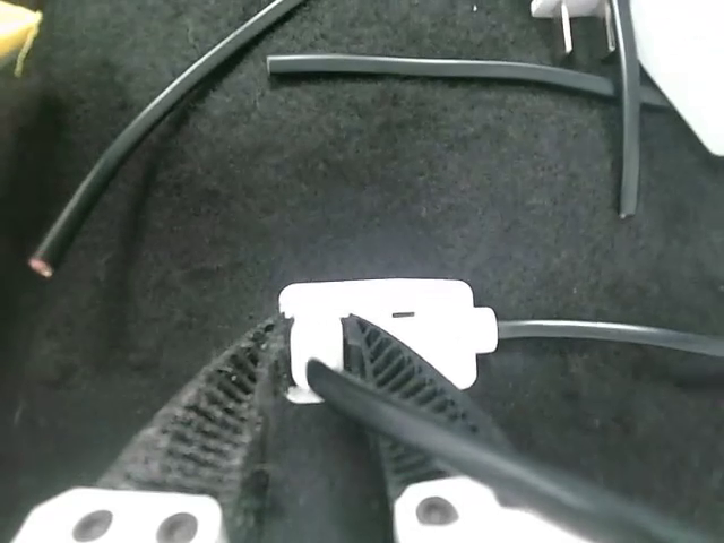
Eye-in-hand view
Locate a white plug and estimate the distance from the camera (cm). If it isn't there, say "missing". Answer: (413, 328), 12.4 centimeters
